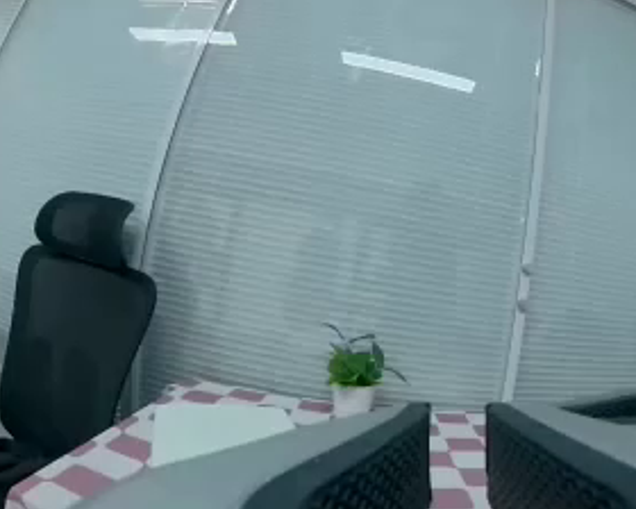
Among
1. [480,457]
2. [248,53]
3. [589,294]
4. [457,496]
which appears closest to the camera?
[457,496]

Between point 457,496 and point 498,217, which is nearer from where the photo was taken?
point 457,496

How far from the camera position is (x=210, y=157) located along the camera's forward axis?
103.8 cm

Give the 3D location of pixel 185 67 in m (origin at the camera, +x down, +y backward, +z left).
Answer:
(-0.568, -1.055, 0.450)

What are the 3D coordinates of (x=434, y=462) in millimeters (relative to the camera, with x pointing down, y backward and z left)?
(418, -598, -201)

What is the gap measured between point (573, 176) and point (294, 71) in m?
0.939

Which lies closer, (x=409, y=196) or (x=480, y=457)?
(x=480, y=457)

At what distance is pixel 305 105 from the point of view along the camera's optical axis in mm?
999

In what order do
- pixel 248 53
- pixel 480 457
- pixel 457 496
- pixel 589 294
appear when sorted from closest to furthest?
pixel 457 496
pixel 480 457
pixel 589 294
pixel 248 53

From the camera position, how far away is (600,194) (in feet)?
2.706

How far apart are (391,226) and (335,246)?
166 mm

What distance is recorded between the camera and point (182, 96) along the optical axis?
1.045 m

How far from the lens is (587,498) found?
49 millimetres

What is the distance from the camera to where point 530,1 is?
2.956ft

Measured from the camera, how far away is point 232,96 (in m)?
1.037

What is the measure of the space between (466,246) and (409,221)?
0.178 m

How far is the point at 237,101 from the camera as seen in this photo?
103.5 cm

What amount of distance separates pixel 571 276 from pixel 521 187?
0.321 meters

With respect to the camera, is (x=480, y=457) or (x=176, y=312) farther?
(x=176, y=312)

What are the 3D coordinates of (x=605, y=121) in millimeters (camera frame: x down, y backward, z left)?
(-473, -834, -939)

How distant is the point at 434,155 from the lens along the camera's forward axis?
928 millimetres

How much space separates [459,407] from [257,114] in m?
1.036

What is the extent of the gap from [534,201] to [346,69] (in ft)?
2.313
